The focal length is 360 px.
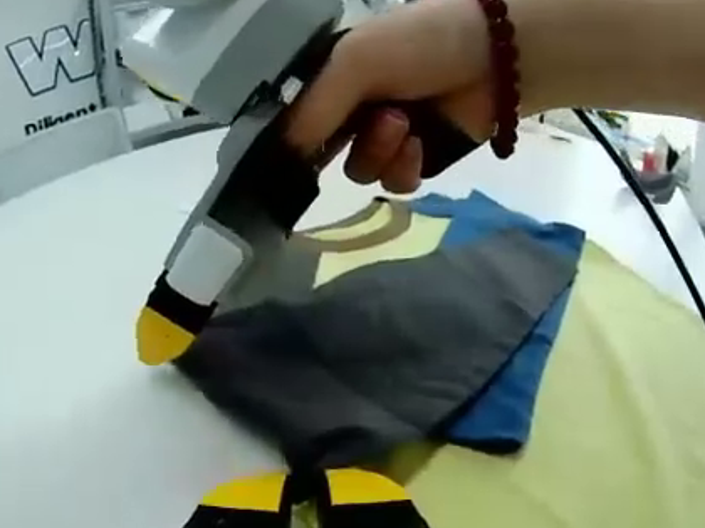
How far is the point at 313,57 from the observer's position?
0.119 meters

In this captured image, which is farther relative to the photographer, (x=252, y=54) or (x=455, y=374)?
(x=455, y=374)

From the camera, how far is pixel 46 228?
1.172ft

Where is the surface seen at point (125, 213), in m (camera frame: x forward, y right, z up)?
(0.370, -0.273, 0.071)

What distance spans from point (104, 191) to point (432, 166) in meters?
0.543

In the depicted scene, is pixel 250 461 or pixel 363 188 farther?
pixel 363 188

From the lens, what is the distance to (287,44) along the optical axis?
10.1 centimetres

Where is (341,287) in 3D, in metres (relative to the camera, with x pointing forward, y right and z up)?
(0.228, -0.007, -0.015)

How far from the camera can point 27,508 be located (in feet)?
0.256

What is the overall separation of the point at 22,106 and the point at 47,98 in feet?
0.611

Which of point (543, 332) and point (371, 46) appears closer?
point (371, 46)

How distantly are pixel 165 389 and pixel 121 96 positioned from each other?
2.048 meters

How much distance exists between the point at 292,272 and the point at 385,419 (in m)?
0.134

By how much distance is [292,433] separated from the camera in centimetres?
13.1

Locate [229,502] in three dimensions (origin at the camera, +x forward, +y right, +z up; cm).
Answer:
(7.4, -3.0, -6.2)

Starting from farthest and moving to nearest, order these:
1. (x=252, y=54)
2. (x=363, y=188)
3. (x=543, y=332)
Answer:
(x=363, y=188)
(x=543, y=332)
(x=252, y=54)

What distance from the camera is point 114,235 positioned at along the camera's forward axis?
12.47 inches

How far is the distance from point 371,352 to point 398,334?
21 mm

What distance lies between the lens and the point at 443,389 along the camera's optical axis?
158 millimetres

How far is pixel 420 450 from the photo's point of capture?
5.31 inches

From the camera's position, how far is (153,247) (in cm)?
28.8

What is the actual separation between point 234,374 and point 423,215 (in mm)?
243

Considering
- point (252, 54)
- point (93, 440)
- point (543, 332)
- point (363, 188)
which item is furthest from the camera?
point (363, 188)
